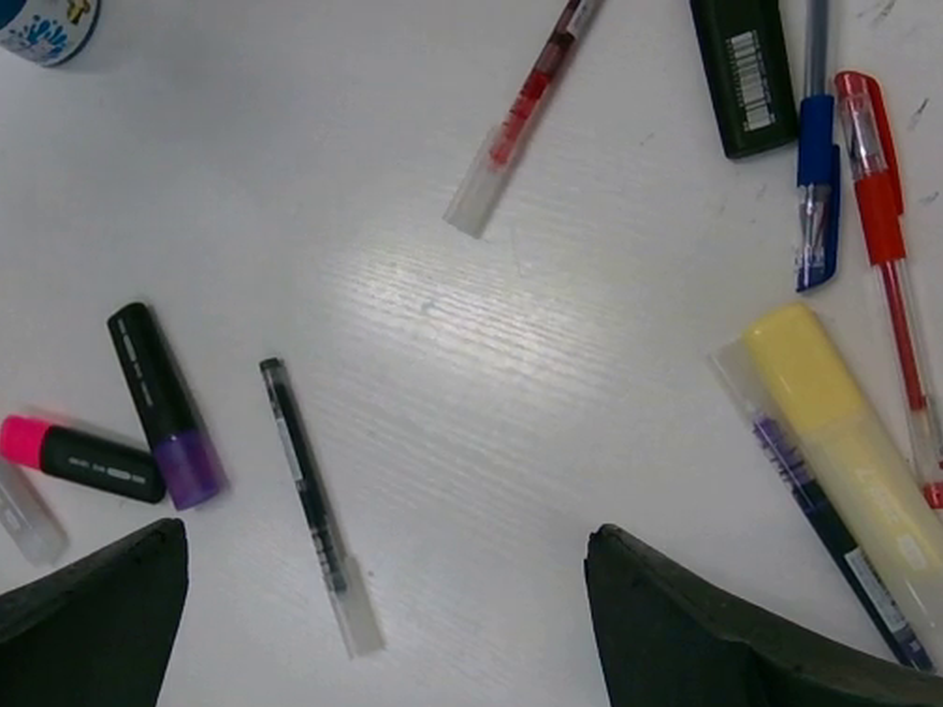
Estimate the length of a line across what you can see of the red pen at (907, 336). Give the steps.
Real size ≈ 14.8 cm
Endpoints: (855, 71), (941, 508)
Size in pixels = √((941 - 855)² + (508 - 71)²) = 445 px
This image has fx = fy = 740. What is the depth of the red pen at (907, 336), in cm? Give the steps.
Depth = focal length · real size / size in pixels = 740 · 14.8 / 445 = 24.6 cm
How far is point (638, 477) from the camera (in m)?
0.282
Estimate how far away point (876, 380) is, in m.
0.249
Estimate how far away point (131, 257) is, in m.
0.373
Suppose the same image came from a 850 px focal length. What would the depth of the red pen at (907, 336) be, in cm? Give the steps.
Depth = focal length · real size / size in pixels = 850 · 14.8 / 445 = 28.3 cm
